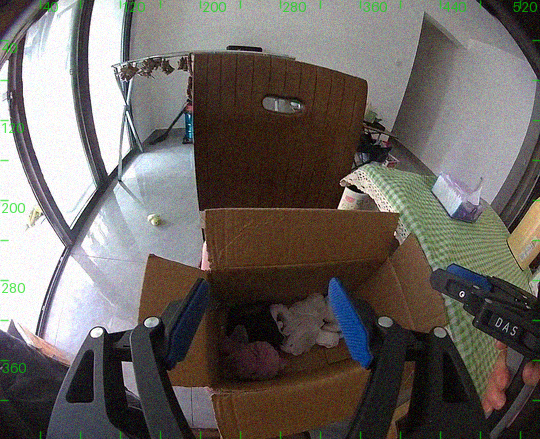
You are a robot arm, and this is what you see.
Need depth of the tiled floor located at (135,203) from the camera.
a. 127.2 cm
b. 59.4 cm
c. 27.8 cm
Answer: a
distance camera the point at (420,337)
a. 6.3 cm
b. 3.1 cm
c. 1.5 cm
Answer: a
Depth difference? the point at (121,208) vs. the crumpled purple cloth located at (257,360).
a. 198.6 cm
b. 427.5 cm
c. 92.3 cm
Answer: c
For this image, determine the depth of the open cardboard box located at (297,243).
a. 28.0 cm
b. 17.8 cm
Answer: a
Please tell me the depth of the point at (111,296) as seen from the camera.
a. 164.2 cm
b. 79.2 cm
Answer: b
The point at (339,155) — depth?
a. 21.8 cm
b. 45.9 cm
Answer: b
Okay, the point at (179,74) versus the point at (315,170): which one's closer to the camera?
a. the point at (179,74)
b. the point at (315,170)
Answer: b
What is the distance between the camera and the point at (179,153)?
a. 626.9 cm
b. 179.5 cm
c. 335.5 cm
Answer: b
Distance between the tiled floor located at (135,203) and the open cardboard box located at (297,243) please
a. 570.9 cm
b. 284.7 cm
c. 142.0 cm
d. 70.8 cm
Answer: c
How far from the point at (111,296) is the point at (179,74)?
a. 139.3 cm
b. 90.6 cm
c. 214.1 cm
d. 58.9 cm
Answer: c
